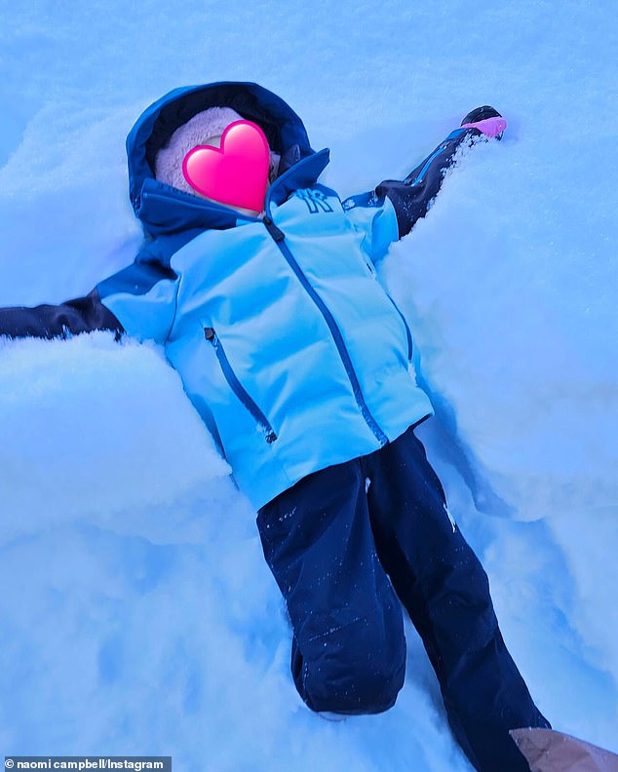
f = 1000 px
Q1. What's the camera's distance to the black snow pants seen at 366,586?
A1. 1.36 meters.

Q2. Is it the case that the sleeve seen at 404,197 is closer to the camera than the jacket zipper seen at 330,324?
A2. No.

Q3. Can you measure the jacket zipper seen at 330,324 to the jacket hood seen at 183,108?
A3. 0.44 meters.

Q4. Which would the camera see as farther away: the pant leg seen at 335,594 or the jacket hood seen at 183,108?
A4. The jacket hood.

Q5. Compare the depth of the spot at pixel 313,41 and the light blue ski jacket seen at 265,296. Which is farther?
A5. The spot at pixel 313,41.

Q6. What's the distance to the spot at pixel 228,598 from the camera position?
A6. 1.46 meters.

